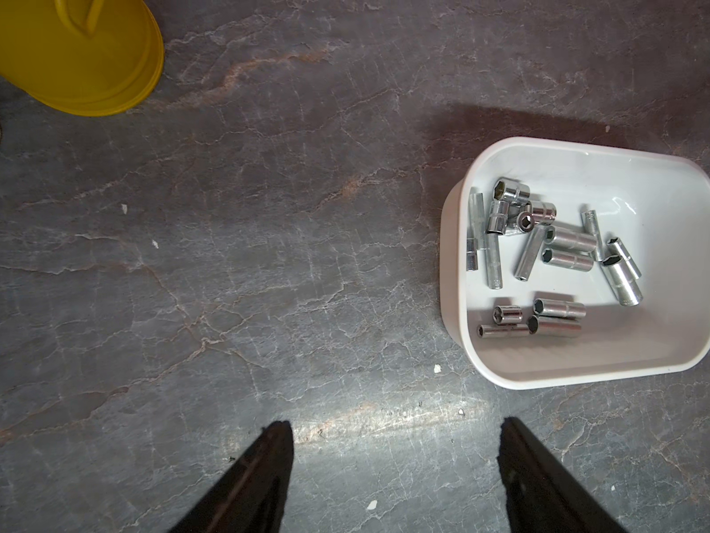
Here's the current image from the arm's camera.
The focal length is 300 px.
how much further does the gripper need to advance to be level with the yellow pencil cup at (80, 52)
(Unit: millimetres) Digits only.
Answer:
125
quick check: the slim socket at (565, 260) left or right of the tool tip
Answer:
right
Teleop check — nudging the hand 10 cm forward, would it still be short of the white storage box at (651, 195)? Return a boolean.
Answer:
true
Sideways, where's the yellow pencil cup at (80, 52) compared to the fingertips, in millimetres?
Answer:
left: 166
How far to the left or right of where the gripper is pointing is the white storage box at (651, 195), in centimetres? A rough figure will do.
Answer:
right: 25
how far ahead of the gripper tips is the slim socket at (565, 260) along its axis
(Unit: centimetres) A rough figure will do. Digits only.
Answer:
19
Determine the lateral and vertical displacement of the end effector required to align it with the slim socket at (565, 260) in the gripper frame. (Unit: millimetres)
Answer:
right: 161, down: 36
